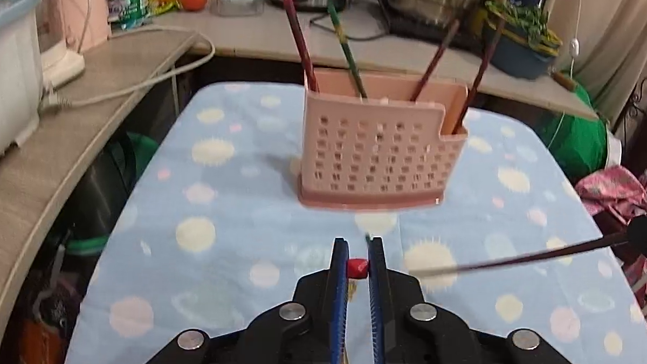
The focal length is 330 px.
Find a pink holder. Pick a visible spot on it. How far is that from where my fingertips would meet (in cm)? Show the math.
Where the fingertips would meet: pixel (357, 246), depth ≈ 13.1 cm
Pink holder: pixel (382, 152), depth ≈ 34.8 cm
Forward = object depth − fingertip depth = 34.8 − 13.1 = 21.7 cm
Right of the fingertips ≈ 2.6 cm
Down from the fingertips ≈ -4.3 cm
Straight-line distance = √(forward² + right² + down²) = √(21.7² + 2.6² + (-4.3)²) = 22.3 cm
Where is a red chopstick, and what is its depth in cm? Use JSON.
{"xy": [298, 33], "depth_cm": 30.3}
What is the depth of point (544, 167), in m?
0.546
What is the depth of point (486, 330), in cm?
28.9
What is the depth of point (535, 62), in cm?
77.8
